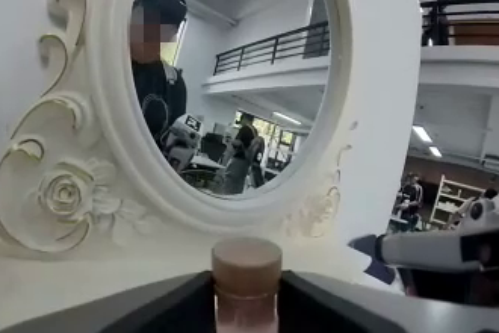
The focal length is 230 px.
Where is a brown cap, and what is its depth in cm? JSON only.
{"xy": [245, 268], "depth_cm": 8.7}
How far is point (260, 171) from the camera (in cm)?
44.4
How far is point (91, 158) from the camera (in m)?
0.237
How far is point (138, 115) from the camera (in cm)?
25.1
